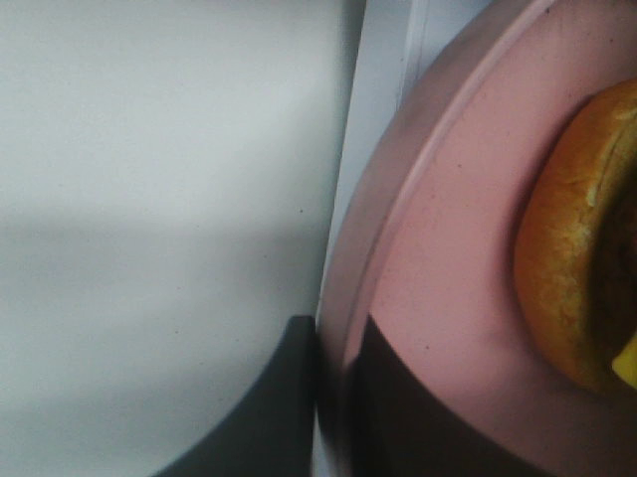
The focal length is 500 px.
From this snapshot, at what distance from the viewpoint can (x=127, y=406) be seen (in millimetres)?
194

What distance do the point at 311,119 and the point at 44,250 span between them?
0.117 metres

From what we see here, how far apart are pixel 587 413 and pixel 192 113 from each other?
0.173 meters

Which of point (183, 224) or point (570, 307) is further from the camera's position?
point (183, 224)

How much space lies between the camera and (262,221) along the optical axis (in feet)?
0.707

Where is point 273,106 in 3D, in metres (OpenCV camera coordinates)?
(-0.020, -0.048, 0.211)

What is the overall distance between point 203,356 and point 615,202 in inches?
6.31

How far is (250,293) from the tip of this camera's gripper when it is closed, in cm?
10.2

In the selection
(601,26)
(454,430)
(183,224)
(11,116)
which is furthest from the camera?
(183,224)

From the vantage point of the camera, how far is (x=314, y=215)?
0.755ft

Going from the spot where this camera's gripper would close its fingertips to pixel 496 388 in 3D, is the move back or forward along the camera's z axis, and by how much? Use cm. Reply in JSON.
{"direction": "forward", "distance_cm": 2.8}

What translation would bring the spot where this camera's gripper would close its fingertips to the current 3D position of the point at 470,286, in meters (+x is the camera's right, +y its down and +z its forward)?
(0.042, -0.013, 0.019)

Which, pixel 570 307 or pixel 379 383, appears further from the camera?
pixel 570 307

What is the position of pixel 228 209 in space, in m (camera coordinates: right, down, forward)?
(-0.038, -0.005, 0.206)

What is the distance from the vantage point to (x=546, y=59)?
12.5 centimetres

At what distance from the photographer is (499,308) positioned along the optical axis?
14.6 centimetres

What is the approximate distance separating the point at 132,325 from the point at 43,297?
3.3cm

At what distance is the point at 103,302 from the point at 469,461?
15.4 cm

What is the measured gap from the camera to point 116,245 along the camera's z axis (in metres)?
0.183

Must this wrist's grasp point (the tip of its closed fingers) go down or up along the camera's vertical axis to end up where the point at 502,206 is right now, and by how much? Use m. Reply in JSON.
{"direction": "up", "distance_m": 0.035}

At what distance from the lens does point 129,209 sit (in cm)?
18.4

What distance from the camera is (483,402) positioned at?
0.480 feet

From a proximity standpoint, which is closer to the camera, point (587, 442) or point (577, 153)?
point (577, 153)

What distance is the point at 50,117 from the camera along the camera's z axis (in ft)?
0.545

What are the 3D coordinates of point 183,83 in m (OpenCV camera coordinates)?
(-0.051, -0.052, 0.189)

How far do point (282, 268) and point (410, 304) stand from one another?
104 millimetres

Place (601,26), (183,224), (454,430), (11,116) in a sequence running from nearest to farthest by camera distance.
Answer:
(454,430), (601,26), (11,116), (183,224)
